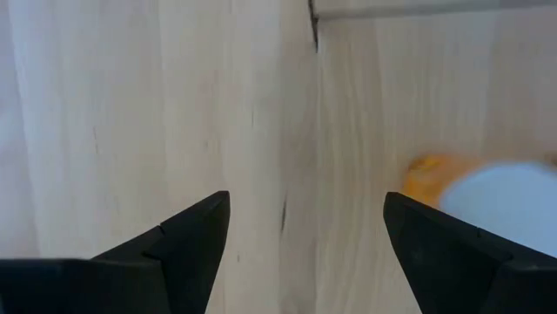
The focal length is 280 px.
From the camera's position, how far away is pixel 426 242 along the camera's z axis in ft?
0.260

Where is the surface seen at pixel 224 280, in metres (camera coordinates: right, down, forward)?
(-0.048, 0.102, 0.237)

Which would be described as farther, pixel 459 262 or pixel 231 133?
pixel 231 133

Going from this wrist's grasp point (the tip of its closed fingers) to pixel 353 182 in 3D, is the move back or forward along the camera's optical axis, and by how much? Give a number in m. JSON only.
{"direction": "forward", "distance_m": 0.051}

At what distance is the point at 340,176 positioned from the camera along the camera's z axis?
0.162 meters

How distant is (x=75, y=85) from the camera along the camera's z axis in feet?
0.786

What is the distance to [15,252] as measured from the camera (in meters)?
0.278

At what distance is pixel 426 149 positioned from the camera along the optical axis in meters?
0.151

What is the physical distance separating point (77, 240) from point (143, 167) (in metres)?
0.105

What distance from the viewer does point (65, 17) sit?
0.232 m

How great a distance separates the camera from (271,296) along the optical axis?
0.231 m

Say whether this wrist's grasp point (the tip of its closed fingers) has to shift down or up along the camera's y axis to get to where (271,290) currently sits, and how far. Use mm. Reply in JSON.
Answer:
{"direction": "down", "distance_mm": 87}

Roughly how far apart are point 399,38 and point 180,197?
195 mm

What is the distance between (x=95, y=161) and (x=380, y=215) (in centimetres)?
23.9

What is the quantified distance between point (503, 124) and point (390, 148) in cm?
5.6

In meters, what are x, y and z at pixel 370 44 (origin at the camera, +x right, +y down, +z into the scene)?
(0.047, -0.061, 0.149)

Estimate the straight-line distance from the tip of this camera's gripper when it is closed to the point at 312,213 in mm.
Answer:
108

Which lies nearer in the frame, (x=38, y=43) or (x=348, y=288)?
(x=348, y=288)

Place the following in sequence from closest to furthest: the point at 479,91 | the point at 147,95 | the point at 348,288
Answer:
the point at 479,91, the point at 348,288, the point at 147,95

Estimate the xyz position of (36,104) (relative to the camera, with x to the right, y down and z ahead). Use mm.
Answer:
(-220, -50, 250)

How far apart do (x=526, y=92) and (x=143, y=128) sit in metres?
0.255

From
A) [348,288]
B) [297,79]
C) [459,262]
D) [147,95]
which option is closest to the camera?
[459,262]

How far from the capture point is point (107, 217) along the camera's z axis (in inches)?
9.91

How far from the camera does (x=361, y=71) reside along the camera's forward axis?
0.497ft

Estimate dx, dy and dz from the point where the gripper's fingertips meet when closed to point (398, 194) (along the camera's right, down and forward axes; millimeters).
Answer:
(32, -6, -8)

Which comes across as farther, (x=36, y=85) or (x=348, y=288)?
(x=36, y=85)

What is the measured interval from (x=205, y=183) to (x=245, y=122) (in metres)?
0.060
